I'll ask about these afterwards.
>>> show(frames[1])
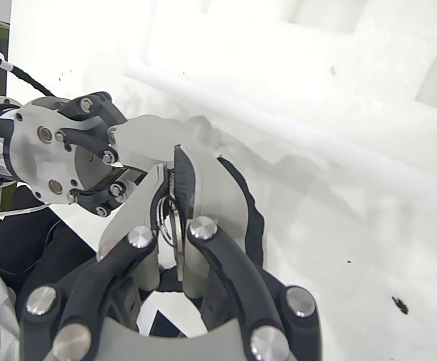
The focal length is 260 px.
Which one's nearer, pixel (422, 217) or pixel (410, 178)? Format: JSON {"answer": "pixel (410, 178)"}
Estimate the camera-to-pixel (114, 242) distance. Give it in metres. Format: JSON {"answer_m": 0.084}
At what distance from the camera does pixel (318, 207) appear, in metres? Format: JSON {"answer_m": 0.227}
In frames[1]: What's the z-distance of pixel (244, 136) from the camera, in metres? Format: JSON {"answer_m": 0.244}
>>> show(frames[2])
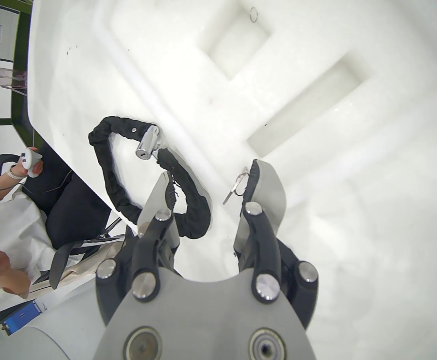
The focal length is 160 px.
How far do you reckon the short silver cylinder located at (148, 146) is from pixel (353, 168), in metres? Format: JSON {"answer_m": 0.201}
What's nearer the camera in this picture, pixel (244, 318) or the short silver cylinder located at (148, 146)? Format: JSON {"answer": "pixel (244, 318)"}
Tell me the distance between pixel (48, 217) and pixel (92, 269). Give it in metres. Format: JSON {"answer_m": 0.323}
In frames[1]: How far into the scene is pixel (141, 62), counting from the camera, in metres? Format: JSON {"answer_m": 0.234}
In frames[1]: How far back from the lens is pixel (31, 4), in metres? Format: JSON {"answer_m": 0.370}
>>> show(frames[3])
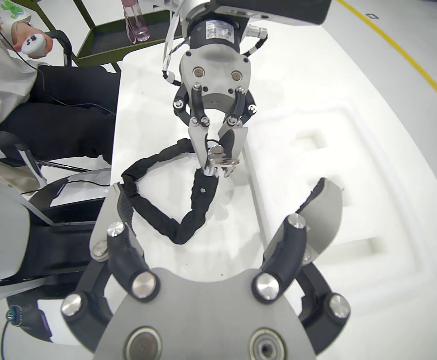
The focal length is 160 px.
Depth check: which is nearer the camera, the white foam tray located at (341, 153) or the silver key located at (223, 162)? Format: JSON {"answer": "silver key"}
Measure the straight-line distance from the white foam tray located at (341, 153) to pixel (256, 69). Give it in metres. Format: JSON {"answer_m": 0.281}
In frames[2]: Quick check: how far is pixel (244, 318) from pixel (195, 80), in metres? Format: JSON {"answer_m": 0.168}
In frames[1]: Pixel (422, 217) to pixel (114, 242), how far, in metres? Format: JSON {"answer_m": 0.208}
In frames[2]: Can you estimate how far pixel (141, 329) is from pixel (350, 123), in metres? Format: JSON {"answer_m": 0.161}
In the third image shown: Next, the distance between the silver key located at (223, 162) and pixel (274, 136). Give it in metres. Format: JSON {"answer_m": 0.161}
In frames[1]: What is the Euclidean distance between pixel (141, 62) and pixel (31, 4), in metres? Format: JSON {"answer_m": 0.329}
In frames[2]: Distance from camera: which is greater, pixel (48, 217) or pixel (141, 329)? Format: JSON {"answer": "pixel (48, 217)"}
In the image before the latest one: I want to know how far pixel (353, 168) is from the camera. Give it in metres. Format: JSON {"answer_m": 0.114}
